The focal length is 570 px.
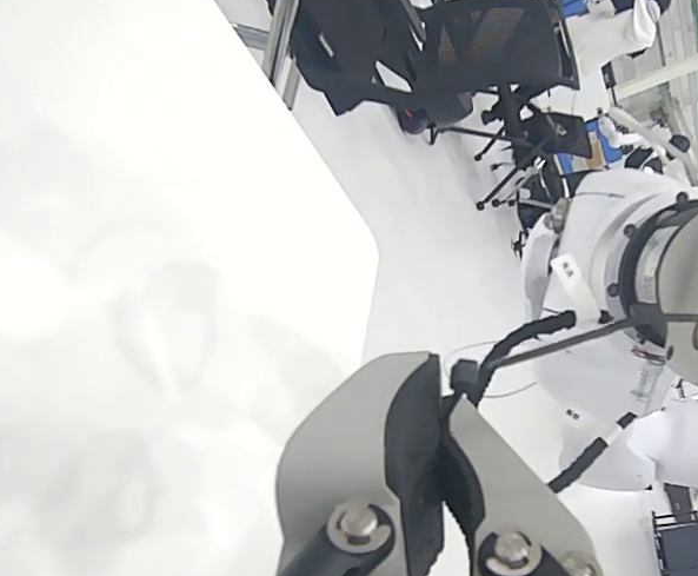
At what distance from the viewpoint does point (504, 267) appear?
398.5 cm

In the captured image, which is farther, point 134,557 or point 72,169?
point 72,169

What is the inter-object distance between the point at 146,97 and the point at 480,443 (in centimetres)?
41.6

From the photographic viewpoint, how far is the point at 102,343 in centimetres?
34.2

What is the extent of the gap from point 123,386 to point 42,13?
232 millimetres

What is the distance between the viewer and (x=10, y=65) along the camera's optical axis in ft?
1.181

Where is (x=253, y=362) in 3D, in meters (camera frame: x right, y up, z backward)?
(-0.072, -0.057, -0.442)

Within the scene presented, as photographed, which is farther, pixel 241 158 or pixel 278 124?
pixel 278 124

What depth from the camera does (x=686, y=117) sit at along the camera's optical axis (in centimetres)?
554.3

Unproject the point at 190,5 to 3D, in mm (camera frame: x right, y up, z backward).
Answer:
(-129, 229, -529)

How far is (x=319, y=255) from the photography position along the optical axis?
58.1 cm

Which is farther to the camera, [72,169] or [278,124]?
[278,124]

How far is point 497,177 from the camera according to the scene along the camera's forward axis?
429.6 centimetres

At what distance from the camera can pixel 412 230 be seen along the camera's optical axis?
2850 millimetres

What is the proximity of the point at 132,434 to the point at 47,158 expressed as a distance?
163 millimetres

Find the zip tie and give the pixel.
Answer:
(465, 378)

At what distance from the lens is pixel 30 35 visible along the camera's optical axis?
378mm

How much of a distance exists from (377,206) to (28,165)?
2.286 meters
